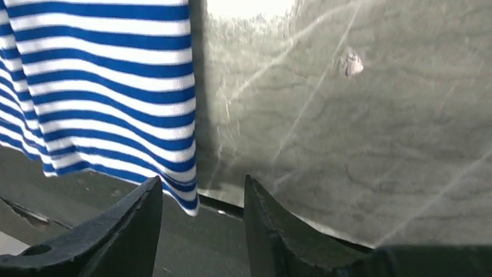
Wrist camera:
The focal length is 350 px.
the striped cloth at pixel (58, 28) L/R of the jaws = left
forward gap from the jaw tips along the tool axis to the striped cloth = 4.3 centimeters
